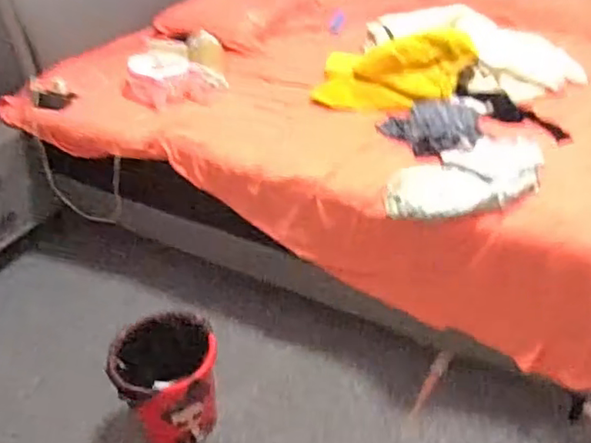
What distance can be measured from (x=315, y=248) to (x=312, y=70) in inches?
35.13

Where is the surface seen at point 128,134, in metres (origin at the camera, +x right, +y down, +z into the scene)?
(-0.555, -0.291, 2.019)

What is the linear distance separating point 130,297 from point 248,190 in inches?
24.70

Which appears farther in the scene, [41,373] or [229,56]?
[229,56]

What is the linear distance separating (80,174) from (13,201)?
233 mm

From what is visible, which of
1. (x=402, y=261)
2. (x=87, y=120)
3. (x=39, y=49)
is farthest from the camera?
(x=39, y=49)

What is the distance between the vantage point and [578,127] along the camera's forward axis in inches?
69.25

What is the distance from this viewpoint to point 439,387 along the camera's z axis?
1.673 m

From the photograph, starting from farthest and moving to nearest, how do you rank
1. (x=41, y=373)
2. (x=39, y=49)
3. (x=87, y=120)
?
(x=39, y=49) → (x=87, y=120) → (x=41, y=373)

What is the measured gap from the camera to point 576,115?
1804 millimetres

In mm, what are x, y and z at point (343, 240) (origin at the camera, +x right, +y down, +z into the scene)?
(131, 51, 1641)

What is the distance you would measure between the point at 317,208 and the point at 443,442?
0.689 metres

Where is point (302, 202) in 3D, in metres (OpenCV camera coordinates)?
(0.018, -0.052, 1.664)

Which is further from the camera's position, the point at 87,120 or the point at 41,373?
the point at 87,120

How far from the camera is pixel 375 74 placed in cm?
194.6

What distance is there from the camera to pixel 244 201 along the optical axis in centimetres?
174.6

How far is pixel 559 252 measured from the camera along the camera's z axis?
138.4 cm

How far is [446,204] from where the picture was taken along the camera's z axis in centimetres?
141.9

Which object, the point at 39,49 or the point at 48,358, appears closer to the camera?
the point at 48,358

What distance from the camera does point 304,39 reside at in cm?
247.9

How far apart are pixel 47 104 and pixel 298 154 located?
91.3 cm

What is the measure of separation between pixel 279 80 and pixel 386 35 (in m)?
0.420

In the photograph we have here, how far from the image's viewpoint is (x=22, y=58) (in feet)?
7.459
